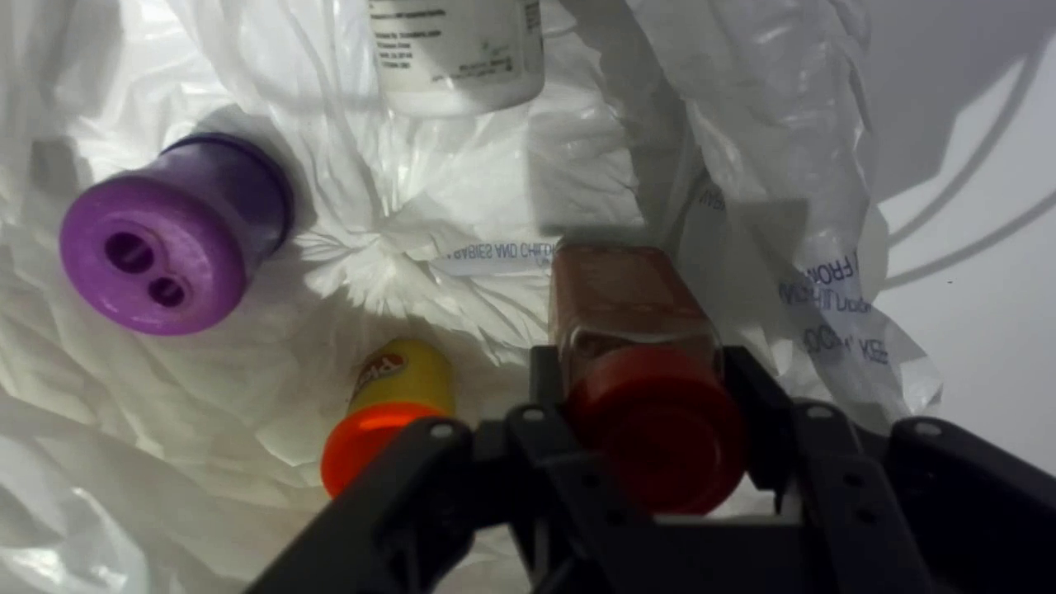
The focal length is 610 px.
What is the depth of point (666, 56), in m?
0.154
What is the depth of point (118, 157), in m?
0.197
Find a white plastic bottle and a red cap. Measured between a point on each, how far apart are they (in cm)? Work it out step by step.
White plastic bottle: at (467, 58), depth ≈ 15.1 cm
Red cap: at (658, 424), depth ≈ 13.2 cm
Difference across the image ≈ 9.8 cm
Depth difference = 15.1 - 13.2 = 1.9 cm
Total distance = √(difference across the image² + depth difference²) = √(9.8² + 1.9²) = 10.0 cm
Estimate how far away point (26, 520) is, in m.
0.134
